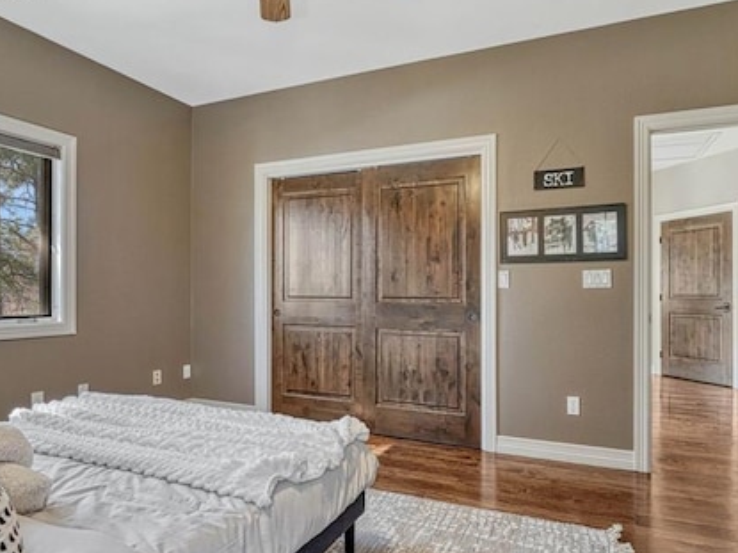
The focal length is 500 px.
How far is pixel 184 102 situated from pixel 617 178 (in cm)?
355

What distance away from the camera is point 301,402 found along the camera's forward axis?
161 inches

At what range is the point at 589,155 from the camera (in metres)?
3.14

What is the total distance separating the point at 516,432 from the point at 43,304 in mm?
3325

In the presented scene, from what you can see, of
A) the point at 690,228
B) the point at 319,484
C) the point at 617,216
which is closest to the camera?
the point at 319,484

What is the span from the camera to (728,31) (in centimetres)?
286

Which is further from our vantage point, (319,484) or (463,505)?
(463,505)

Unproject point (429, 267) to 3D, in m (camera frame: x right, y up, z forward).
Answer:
(0.44, 0.06, 3.61)

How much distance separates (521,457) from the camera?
3.16 m

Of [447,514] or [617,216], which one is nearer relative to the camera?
[447,514]

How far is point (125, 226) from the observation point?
3.95 m

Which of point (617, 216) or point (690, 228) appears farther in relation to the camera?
point (690, 228)

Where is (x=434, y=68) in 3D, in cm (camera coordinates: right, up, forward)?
(47, 145, 362)

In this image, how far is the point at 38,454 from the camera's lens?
1681 millimetres

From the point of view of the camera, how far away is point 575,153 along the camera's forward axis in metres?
3.19

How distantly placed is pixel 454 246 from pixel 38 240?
2825mm

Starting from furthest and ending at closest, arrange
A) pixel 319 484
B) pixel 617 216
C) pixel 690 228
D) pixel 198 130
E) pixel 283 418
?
pixel 690 228
pixel 198 130
pixel 617 216
pixel 283 418
pixel 319 484

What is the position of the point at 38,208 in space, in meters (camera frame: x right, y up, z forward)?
(-2.21, 0.44, 3.50)

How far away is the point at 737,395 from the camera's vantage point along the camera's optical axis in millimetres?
4952

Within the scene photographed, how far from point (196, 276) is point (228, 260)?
1.21ft

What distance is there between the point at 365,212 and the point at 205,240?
5.11 ft

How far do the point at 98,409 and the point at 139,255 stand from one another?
2150mm

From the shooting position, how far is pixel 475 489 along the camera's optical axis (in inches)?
104
